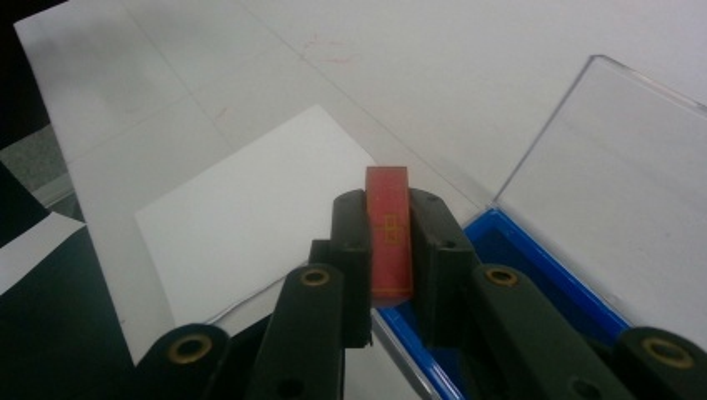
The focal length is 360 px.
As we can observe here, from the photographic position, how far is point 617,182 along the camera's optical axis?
0.206m

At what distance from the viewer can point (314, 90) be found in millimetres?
279

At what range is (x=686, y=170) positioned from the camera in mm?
204

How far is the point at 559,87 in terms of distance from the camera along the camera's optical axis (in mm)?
251

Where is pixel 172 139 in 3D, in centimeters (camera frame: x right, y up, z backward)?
(-13.5, 4.5, -27.1)

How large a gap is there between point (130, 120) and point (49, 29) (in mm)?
197

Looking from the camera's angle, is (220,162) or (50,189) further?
(50,189)

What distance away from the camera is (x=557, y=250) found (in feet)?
0.623

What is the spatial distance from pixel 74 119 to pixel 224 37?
5.65 inches

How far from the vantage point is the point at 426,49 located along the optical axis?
28.9 centimetres

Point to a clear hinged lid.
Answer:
(619, 177)

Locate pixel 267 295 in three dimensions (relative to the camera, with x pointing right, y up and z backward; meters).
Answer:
(-0.046, -0.052, -0.197)

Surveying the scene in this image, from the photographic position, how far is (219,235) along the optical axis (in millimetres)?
221

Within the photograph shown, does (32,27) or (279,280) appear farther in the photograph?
(32,27)

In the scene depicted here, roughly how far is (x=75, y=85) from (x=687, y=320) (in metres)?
0.457

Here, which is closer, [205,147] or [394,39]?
[205,147]

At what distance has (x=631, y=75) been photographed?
24.9 centimetres
